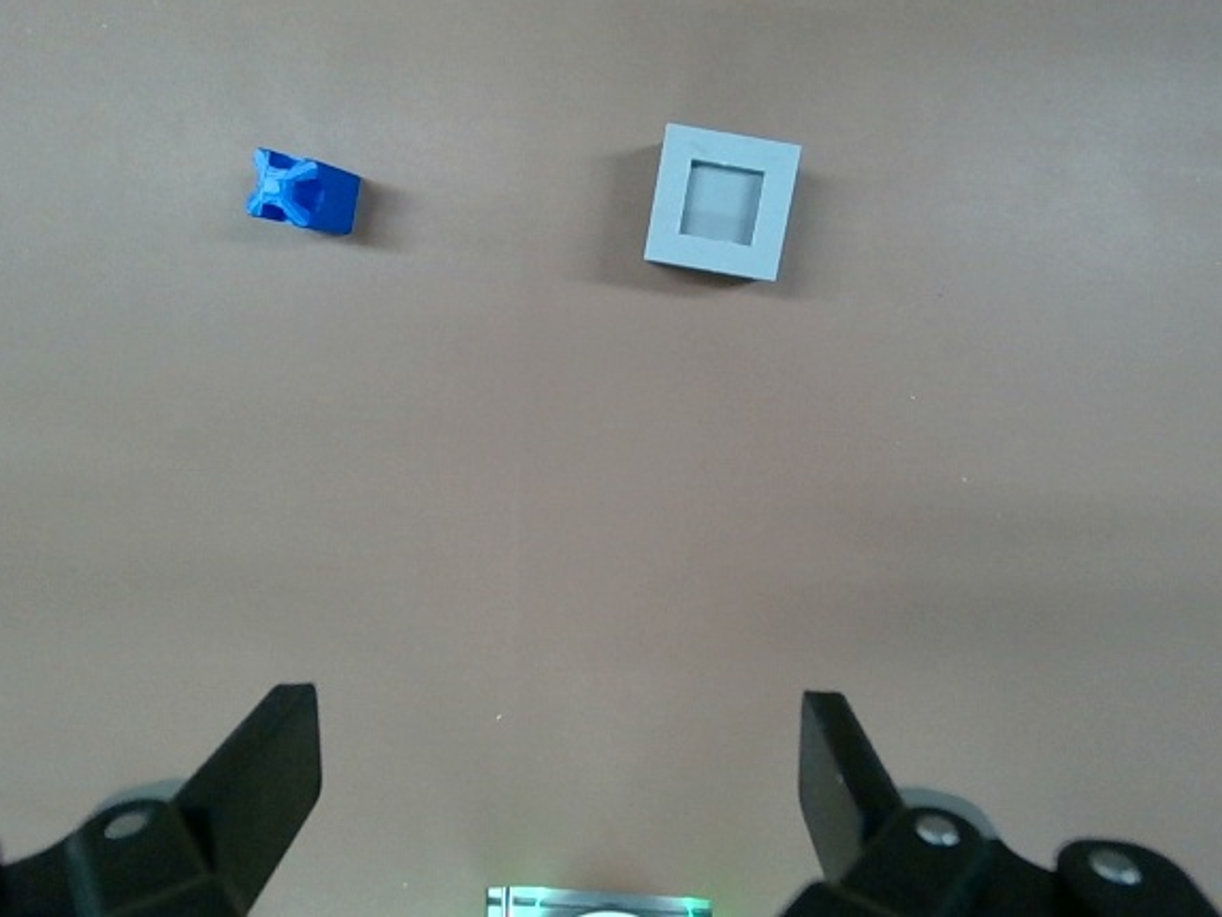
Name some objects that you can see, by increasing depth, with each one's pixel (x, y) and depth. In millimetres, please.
blue plastic block: [301, 192], 552 mm
light blue square box: [721, 203], 552 mm

